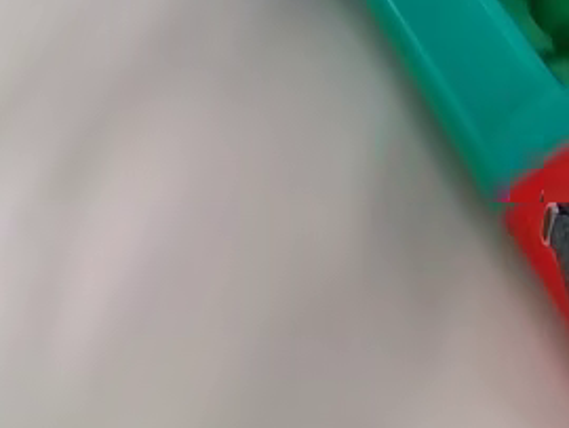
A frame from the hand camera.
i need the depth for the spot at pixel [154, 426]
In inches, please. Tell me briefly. Approximately 6.9 inches.
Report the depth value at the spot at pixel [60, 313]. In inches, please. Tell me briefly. 7.3 inches.
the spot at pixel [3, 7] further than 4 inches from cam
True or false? true
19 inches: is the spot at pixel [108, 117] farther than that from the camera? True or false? false
